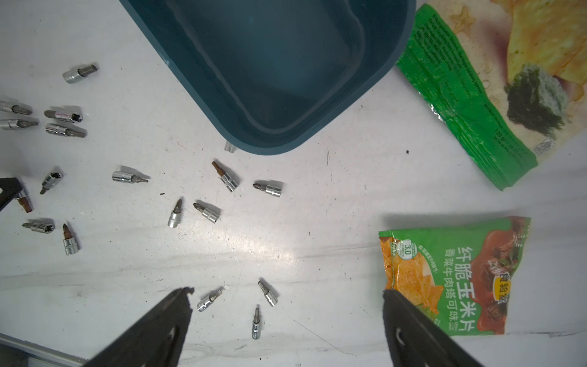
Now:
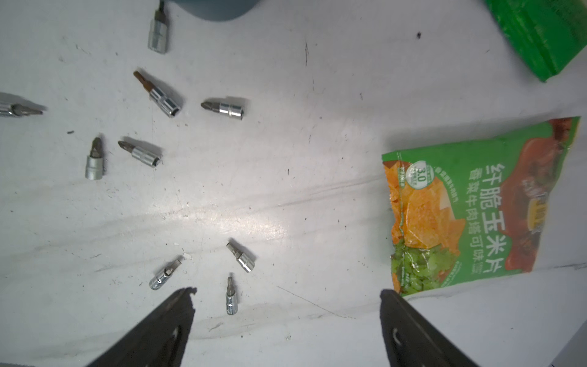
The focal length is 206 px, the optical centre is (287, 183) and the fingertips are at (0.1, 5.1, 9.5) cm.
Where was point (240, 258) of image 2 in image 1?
[267, 294]
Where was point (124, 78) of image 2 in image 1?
[204, 164]
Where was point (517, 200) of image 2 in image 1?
[484, 276]
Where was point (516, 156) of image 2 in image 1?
[481, 242]
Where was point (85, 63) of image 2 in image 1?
[181, 153]
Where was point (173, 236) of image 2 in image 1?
[219, 271]
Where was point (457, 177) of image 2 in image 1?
[435, 253]
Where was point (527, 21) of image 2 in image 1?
[484, 151]
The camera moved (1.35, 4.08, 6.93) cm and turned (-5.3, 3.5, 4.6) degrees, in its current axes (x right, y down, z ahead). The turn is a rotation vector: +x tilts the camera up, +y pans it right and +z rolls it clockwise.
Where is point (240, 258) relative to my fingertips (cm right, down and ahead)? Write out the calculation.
In image 1: (267, 294)
Lens distortion: small
Corrected for the turn = (267, 294) rotated by (5.3, -3.5, -4.6) degrees = (263, 273)
Shift in x = 263 − 240 = 23 px
Pixels from centre = 263 − 287 = -24 px
Depth = (focal length × move right − pixels from centre × move ahead) ÷ shift = (206 × 1.35 − (-24) × 6.93) ÷ 23 = (278.1 − (-166.32)) ÷ 23 = 444.42 ÷ 23 = 19.3 cm
Right of the camera ≈ -4.4 cm
Down from the camera ≈ 6.6 cm
From the fingertips = (right, down, depth) − fingertips = (-4.4, 6.6, 19.3) − (0.1, 5.1, 9.5) = (-4.5, 1.5, 9.8) cm
If I closed now, would that point be between the fingertips? no
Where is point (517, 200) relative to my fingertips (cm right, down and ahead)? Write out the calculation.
In image 1: (484, 276)
Lens distortion: small
Corrected for the turn = (484, 276) rotated by (5.3, -3.5, -4.6) degrees = (461, 236)
Shift in x = 461 − 517 = -56 px
Pixels from centre = 461 − 287 = 174 px
Depth = (focal length × move right − pixels from centre × move ahead) ÷ shift = (206 × 1.35 − 174 × 6.93) ÷ (-56) = (278.1 − 1205.82) ÷ (-56) = -927.72 ÷ (-56) = 16.6 cm
Right of the camera = (x − centre x) × depth ÷ focal length = (517 − 287) × 16.6 ÷ 206 = 18.5 cm
Down from the camera = (y − centre y) × depth ÷ focal length = (200 − 183) × 16.6 ÷ 206 = 1.4 cm
From the fingertips = (right, down, depth) − fingertips = (18.5, 1.4, 16.6) − (0.1, 5.1, 9.5) = (18.4, -3.7, 7.1) cm
If I closed now, would that point be between the fingertips? no
